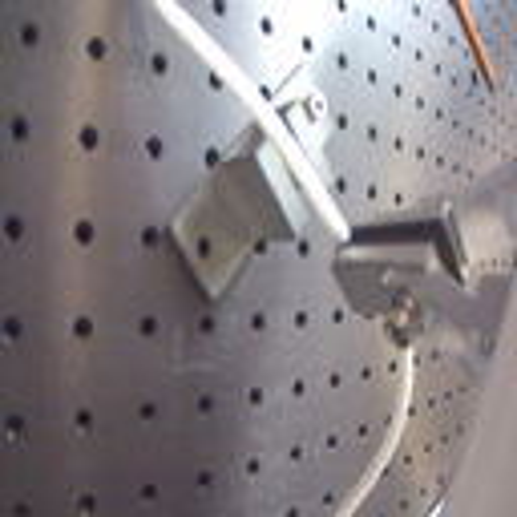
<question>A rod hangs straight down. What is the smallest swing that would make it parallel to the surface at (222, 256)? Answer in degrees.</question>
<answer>85</answer>
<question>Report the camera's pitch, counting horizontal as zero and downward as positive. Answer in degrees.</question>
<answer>54</answer>
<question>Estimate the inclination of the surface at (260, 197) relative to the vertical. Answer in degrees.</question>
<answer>1</answer>
